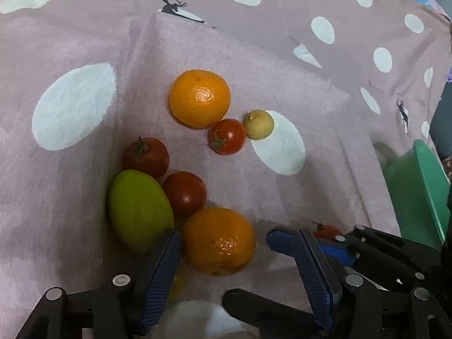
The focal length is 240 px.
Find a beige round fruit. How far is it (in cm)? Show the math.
Pixel: (257, 123)
Edge pixels: (253, 110), (264, 138)
Size in the image = √((264 - 253)² + (138 - 110)²) = 30 px
Actual size ≈ 2.6 cm
Distance from the camera = focal length × actual size / size in the image = 240 × 2.6 / 30 = 20.8 cm
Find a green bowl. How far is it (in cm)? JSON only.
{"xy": [418, 183], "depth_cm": 22.1}
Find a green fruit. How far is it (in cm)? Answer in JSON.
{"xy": [140, 210], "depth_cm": 11.1}
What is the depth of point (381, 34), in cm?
49.2
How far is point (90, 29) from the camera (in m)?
0.166
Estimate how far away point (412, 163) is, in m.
0.241
